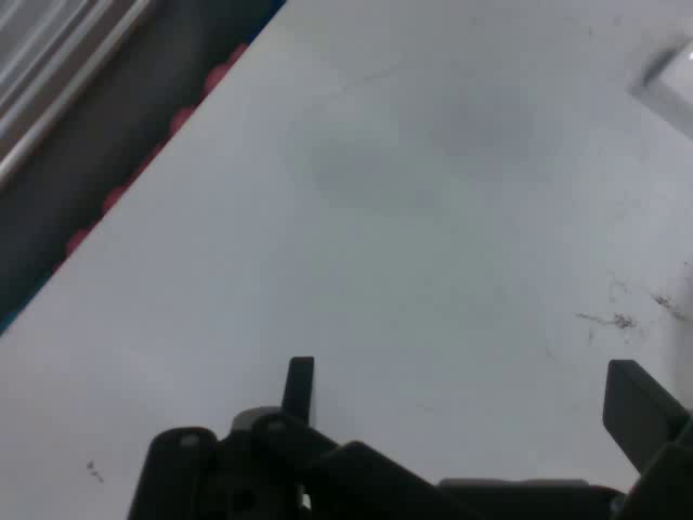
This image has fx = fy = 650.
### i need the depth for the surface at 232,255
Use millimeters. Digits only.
376

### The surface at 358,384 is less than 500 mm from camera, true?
yep

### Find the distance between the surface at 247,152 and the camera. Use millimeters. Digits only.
383

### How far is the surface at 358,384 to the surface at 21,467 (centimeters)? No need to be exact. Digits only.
20

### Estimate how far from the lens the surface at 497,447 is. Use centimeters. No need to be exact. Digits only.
35

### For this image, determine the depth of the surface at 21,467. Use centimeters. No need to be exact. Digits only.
37

